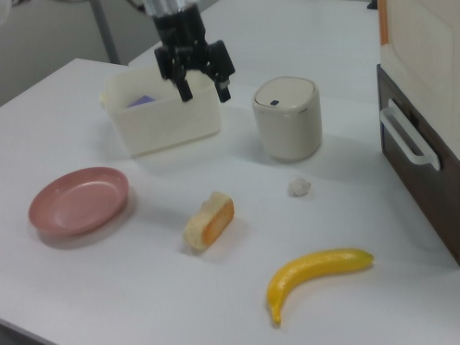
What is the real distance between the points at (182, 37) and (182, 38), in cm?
0.1
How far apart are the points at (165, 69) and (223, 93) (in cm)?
12.4
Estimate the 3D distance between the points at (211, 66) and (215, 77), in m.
0.022
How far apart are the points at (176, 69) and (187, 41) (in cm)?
7.4
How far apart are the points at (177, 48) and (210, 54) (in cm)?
7.4
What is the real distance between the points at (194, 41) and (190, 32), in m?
0.017
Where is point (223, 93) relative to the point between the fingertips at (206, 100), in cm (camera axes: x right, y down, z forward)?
3.6, -1.1, -4.3
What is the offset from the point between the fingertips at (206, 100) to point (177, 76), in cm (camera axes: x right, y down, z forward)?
-4.8, -4.1, -0.7
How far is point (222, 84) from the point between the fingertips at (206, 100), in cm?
6.6
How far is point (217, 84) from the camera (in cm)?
92.4
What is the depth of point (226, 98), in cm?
93.5
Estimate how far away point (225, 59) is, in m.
0.906
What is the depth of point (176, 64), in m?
0.944
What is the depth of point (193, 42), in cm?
90.7
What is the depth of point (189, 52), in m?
0.921
